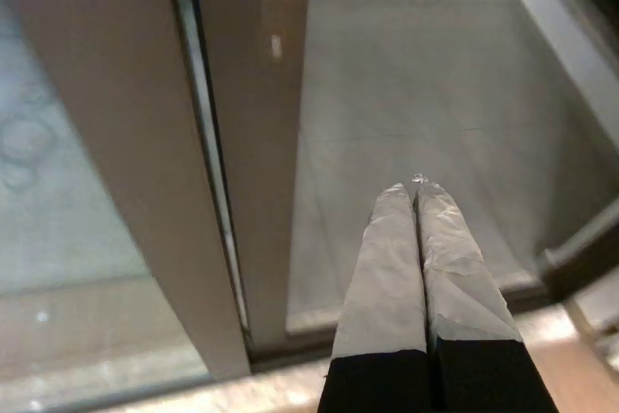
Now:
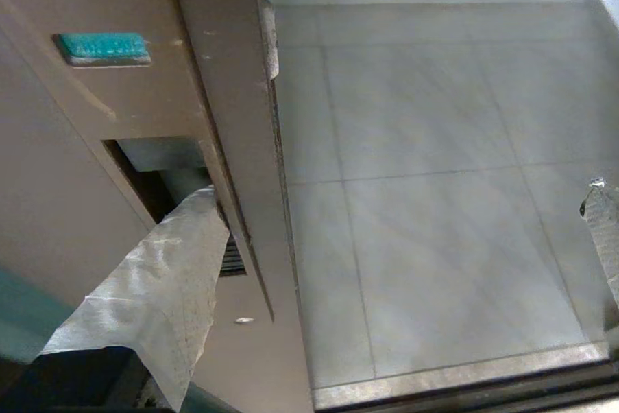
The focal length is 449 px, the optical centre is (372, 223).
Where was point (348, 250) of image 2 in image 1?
[313, 201]
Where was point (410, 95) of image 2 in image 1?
[360, 72]
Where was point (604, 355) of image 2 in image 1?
[534, 278]
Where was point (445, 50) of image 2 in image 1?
[388, 34]
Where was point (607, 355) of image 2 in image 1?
[536, 278]
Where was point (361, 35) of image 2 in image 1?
[313, 20]
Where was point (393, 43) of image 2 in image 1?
[342, 27]
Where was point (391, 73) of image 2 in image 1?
[342, 52]
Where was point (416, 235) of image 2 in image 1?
[372, 188]
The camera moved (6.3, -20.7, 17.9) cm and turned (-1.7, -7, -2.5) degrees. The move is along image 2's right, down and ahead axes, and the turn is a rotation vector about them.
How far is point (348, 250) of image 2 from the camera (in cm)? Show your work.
Same point in image 1: (313, 201)
Lens distortion: small
Without the rotation = (313, 201) rotated by (1.7, 7, 2.5) degrees = (369, 187)
Parallax in y = 187 - 250 = -63 px
Pixels from centre = 187 - 223 = -36 px
Depth = (focal length × move down - pixels from centre × move ahead) / parallax = (449 × (-20.7) - (-36) × 17.9) / (-63) = (-9294.3 - (-644.4)) / (-63) = -8649.9 / (-63) = 137.3 cm
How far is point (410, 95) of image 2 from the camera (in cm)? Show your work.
Same point in image 1: (360, 72)
Lens distortion: small
Without the rotation = (360, 72) rotated by (1.7, 7, 2.5) degrees = (422, 57)
Parallax in y = 57 - 95 = -38 px
Pixels from centre = 57 - 223 = -166 px
Depth = (focal length × move down - pixels from centre × move ahead) / parallax = (449 × (-20.7) - (-166) × 17.9) / (-38) = (-9294.3 - (-2971.4)) / (-38) = -6322.9 / (-38) = 166.4 cm
